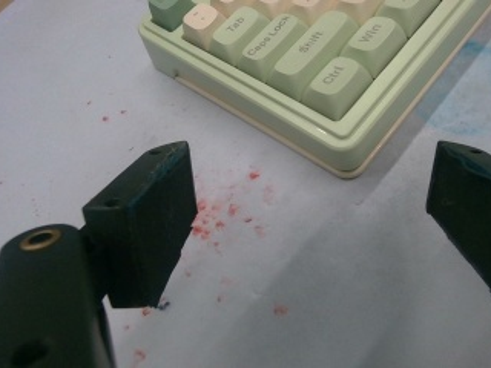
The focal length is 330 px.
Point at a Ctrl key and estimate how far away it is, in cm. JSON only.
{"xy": [338, 86], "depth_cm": 11.9}
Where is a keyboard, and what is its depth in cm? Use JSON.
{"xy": [322, 68], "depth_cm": 13.0}
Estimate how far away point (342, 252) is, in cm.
12.2
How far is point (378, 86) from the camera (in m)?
0.12
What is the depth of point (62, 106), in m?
0.21
